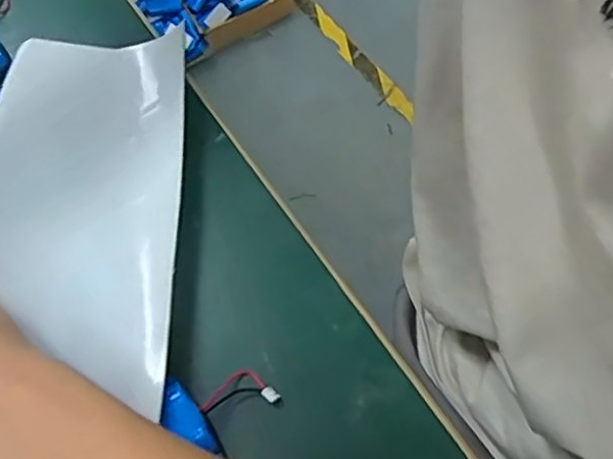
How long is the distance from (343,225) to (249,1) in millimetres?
481

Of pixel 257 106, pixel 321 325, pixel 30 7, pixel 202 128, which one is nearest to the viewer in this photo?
pixel 321 325

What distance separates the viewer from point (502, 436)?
0.433 metres

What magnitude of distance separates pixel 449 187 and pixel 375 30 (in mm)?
974

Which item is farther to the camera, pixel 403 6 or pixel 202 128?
pixel 403 6

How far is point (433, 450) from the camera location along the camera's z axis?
0.966 feet

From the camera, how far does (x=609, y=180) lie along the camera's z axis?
10.88 inches

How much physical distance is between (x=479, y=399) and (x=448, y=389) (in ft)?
0.101

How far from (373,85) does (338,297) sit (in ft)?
3.152

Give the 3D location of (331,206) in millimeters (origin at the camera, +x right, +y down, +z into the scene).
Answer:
(43, -40, 1124)

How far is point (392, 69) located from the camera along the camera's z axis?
4.035 feet

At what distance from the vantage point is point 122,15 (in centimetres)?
43.8

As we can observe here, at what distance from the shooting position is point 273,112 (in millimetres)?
1209

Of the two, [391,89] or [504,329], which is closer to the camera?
[504,329]

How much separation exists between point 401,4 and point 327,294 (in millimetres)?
1073

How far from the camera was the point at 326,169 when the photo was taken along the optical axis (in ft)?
3.791

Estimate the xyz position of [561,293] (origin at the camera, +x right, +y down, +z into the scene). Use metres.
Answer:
(0.130, 0.032, 0.339)

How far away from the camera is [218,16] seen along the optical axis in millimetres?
1224

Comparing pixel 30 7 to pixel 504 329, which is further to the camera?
pixel 30 7

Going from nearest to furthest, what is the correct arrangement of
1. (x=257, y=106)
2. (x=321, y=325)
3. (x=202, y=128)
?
(x=321, y=325) → (x=202, y=128) → (x=257, y=106)

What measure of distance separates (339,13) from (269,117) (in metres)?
0.273

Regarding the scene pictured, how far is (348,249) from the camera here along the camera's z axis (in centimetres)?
108.3

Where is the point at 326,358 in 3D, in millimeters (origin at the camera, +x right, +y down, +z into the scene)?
(9, 60, 311)
